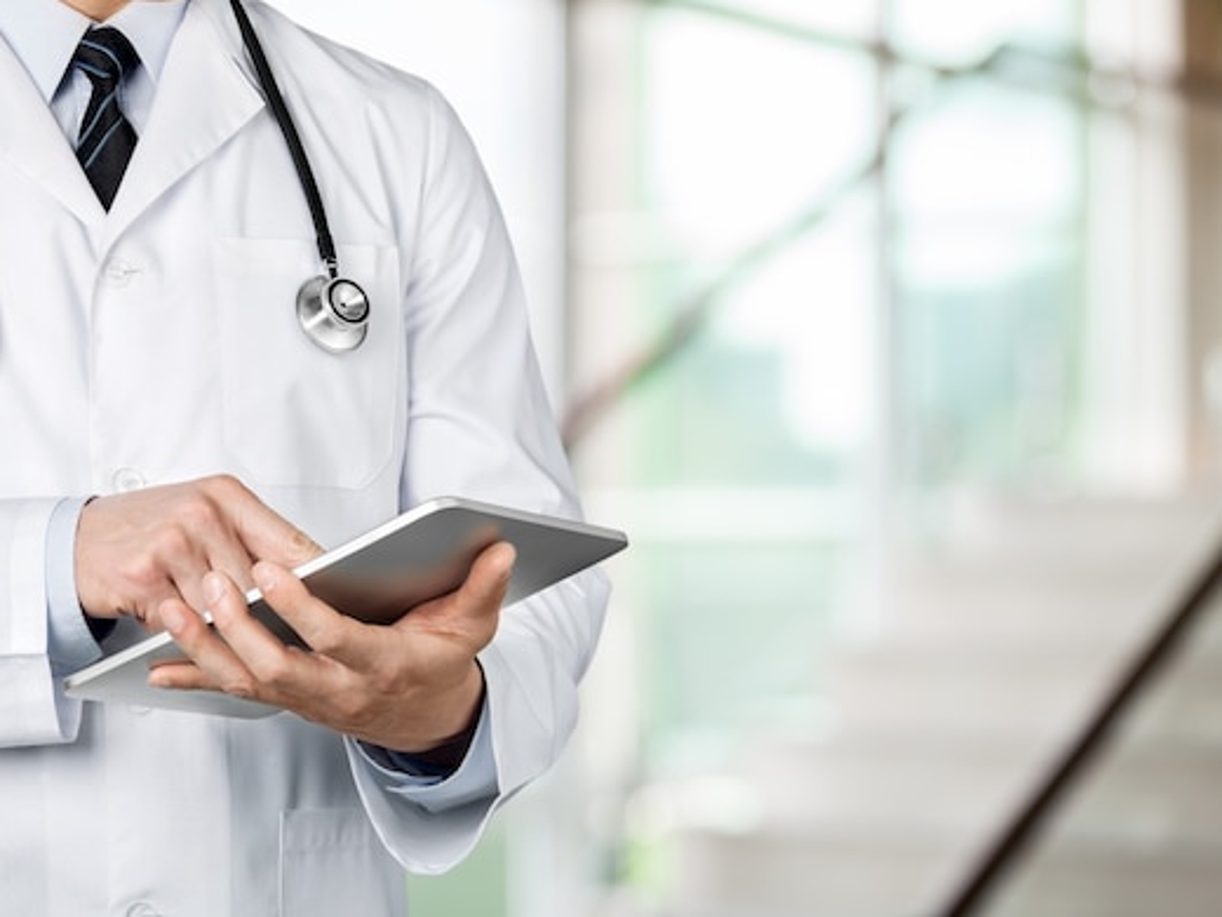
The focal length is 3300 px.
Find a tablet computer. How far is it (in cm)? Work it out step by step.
Pixel: (374, 588)
Edges: (69, 692), (619, 532)
Size in pixels = √((619 − 69)² + (692 − 532)²) = 573 px
True size ≈ 29.3 cm
Depth = focal length × true size / size in pixels = 3300 × 29.3 / 573 = 168.7 cm
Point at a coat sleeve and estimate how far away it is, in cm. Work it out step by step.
Pixel: (482, 459)
Edges: (433, 92), (475, 840)
Size in pixels = √((475 − 433)² + (840 − 92)²) = 749 px
True size ≈ 44.7 cm
Depth = focal length × true size / size in pixels = 3300 × 44.7 / 749 = 196.9 cm
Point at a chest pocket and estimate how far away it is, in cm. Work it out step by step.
Pixel: (301, 377)
Edges: (278, 241), (334, 485)
Size in pixels = √((334 − 278)² + (485 − 241)²) = 250 px
True size ≈ 14.6 cm
Depth = focal length × true size / size in pixels = 3300 × 14.6 / 250 = 192.7 cm
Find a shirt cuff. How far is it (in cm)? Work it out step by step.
Pixel: (64, 596)
Edges: (62, 501), (71, 671)
Size in pixels = √((71 − 62)² + (671 − 501)²) = 170 px
True size ≈ 9.1 cm
Depth = focal length × true size / size in pixels = 3300 × 9.1 / 170 = 176.6 cm
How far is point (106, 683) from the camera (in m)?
1.72
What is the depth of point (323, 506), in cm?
191.4
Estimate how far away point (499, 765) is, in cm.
183.3
